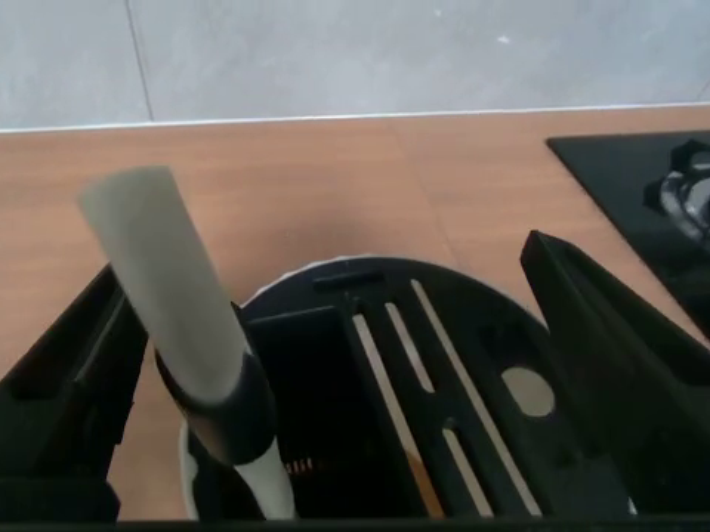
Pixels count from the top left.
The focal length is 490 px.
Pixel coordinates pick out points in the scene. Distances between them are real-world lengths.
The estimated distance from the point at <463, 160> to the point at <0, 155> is five hundred forty-one millimetres.
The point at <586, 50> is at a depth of six hundred sixty-three millimetres.
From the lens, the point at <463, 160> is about six hundred twenty-three millimetres away.
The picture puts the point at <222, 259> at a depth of four hundred thirty-eight millimetres.
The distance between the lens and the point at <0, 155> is four hundred eighty-nine millimetres.
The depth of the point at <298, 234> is four hundred eighty millimetres.
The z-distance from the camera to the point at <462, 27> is six hundred four millimetres.
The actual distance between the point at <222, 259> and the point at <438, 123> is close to three hundred eighty-five millimetres.
